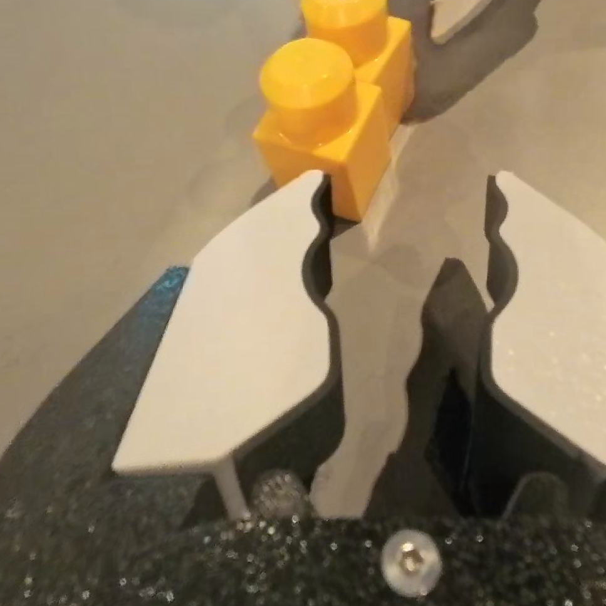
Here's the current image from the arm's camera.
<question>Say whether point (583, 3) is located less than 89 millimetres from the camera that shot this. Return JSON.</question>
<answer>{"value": false}</answer>
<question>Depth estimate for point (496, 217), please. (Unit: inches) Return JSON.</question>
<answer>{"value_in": 4.5}</answer>
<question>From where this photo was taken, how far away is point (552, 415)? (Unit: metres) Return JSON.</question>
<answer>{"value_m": 0.066}</answer>
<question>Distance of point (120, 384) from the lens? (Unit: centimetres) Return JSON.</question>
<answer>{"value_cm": 8.2}</answer>
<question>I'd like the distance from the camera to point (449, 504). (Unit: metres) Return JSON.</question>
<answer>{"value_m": 0.144}</answer>
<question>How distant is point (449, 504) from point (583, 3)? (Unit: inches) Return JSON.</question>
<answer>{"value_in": 8.3}</answer>
